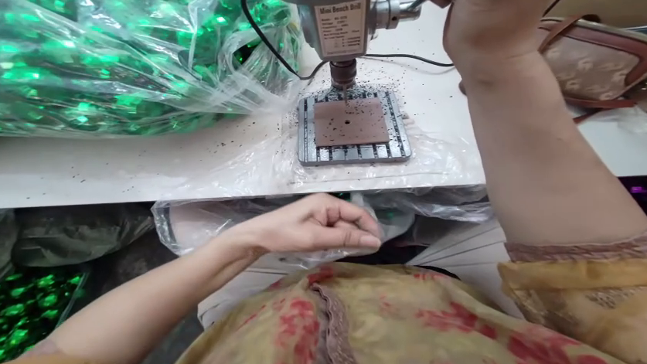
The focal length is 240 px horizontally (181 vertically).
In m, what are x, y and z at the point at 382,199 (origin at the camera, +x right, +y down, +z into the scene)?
(0.100, 0.036, 0.444)

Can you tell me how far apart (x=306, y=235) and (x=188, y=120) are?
30.5 cm

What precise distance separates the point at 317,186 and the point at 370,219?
6.06 inches

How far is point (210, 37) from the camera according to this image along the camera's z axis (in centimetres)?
25.8

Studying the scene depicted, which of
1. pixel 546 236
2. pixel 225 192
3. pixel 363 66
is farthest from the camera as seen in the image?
pixel 363 66

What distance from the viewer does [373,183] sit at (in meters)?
0.372

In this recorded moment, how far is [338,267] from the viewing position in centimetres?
38.1

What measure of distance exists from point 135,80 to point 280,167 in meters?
0.241

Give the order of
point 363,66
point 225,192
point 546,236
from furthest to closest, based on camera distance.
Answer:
point 363,66
point 225,192
point 546,236

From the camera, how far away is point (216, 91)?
307mm

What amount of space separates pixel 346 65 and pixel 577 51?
1.184 feet

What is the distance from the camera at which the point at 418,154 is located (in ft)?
1.239

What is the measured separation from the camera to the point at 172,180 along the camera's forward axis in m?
0.412

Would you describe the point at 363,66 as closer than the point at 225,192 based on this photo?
No

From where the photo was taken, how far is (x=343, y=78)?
0.810ft

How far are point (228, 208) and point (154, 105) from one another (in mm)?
286

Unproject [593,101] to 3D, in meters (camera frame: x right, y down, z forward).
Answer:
(0.391, -0.157, 0.356)

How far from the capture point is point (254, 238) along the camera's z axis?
0.230 metres

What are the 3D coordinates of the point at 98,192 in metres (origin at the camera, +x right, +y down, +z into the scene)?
(-0.412, 0.025, 0.426)

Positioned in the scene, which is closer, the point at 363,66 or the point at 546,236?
the point at 546,236

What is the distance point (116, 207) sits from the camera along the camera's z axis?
2.975 feet

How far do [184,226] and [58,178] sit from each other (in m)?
0.283
